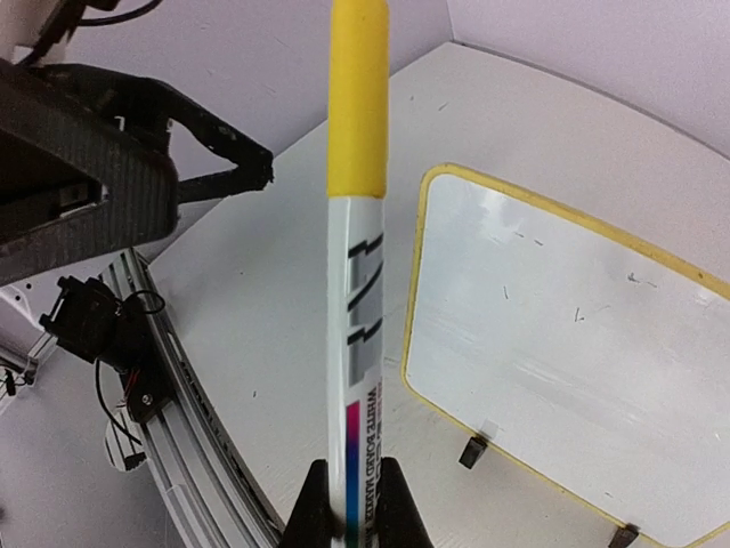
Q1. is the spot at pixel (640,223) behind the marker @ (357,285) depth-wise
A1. yes

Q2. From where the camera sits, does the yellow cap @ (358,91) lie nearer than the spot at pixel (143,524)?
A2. yes

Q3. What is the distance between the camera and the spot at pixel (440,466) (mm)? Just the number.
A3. 313

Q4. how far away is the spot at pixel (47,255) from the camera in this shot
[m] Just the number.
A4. 0.064

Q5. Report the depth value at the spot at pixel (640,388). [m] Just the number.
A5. 0.175

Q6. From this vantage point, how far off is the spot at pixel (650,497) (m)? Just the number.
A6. 0.193

